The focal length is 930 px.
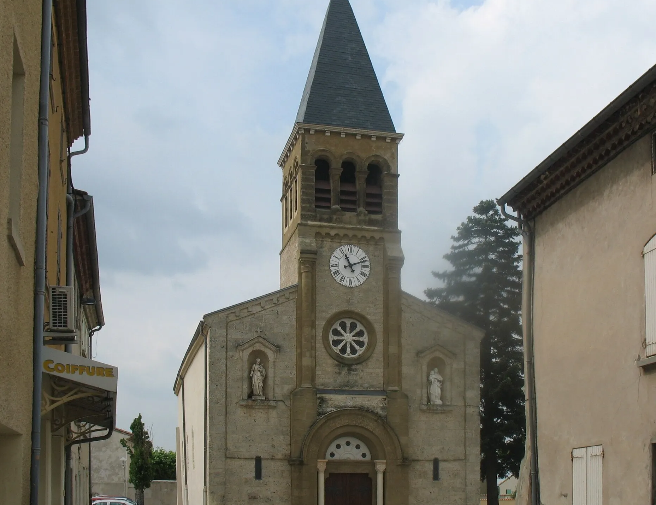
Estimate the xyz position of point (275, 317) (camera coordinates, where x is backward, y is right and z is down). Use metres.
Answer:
(-32.47, -1.83, 2.27)

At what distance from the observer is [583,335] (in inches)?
549

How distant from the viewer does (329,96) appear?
118ft

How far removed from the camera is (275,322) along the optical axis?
32443mm

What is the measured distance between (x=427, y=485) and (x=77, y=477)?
41.4ft

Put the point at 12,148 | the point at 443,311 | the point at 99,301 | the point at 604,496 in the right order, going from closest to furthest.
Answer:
the point at 12,148 < the point at 604,496 < the point at 99,301 < the point at 443,311

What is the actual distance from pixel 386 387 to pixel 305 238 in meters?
6.09

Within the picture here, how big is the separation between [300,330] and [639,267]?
21.0 metres

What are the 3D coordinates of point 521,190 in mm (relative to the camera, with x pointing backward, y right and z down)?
(-16032, 3329, -1071)

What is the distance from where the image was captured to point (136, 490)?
55.4m

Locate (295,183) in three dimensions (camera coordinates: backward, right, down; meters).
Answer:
(-35.82, -1.26, -2.63)

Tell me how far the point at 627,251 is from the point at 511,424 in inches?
1133

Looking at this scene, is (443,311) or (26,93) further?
(443,311)

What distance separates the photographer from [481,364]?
138ft

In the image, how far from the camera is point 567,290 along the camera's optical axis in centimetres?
1464

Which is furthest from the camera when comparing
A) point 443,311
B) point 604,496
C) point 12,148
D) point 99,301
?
point 443,311

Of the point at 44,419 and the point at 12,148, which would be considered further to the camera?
the point at 44,419

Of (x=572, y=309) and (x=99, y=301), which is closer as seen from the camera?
(x=572, y=309)

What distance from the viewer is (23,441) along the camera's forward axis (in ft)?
29.8

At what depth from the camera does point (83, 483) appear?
28636mm

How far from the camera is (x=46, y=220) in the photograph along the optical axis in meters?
10.7

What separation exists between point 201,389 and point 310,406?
187 inches

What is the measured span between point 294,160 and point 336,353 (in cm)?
793
